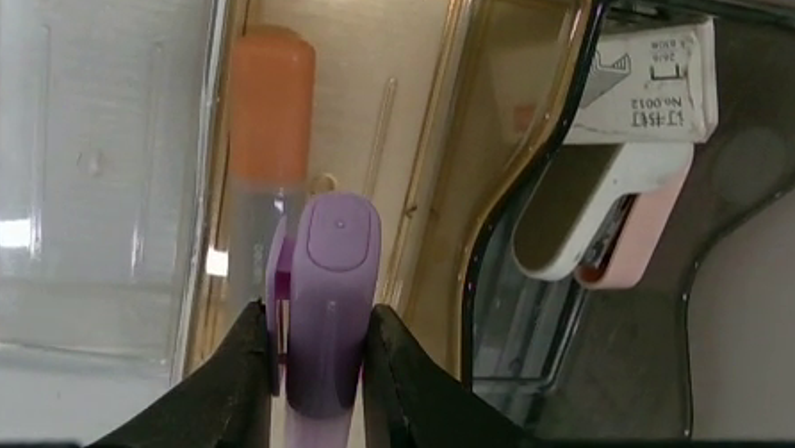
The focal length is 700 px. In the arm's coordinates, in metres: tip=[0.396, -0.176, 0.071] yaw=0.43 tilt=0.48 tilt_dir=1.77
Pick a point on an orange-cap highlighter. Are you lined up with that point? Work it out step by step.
Orange-cap highlighter: at (273, 61)
Spot straight below the gripper: (318, 319)
Error right in the picture ≈ -0.005 m
Error up in the picture ≈ 0.042 m
Picture right, in the arm's axes = (cos(yaw), sin(yaw)) = (cos(0.43), sin(0.43)) = (0.909, 0.417)
Picture up, in the arm's axes = (-sin(yaw), cos(yaw)) = (-0.417, 0.909)
Move = error right × picture right + error up × picture up = -0.005 × (0.909, 0.417) + 0.042 × (-0.417, 0.909) = (-0.022, 0.036) m
Target = tip + move = (0.396, -0.176) + (-0.022, 0.036) = (0.374, -0.140) m
Length of the move = √((-0.022)² + 0.036²) = 0.042 m
Lined up (within 0.02 m)? 0.042 ≥ 0.02, so no
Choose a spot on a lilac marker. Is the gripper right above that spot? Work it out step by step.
Lilac marker: at (337, 245)
Spot straight below the gripper: (318, 319)
Error right in the picture ≈ 0.001 m
Error up in the picture ≈ 0.026 m
Picture right, in the arm's axes = (cos(yaw), sin(yaw)) = (cos(0.43), sin(0.43)) = (0.909, 0.417)
Picture up, in the arm's axes = (-sin(yaw), cos(yaw)) = (-0.417, 0.909)
Move = error right × picture right + error up × picture up = 0.001 × (0.909, 0.417) + 0.026 × (-0.417, 0.909) = (-0.010, 0.024) m
Target = tip + move = (0.396, -0.176) + (-0.010, 0.024) = (0.386, -0.152) m
Length of the move = √((-0.010)² + 0.024²) = 0.026 m
Lined up (within 0.02 m)? 0.026 ≥ 0.02, so no
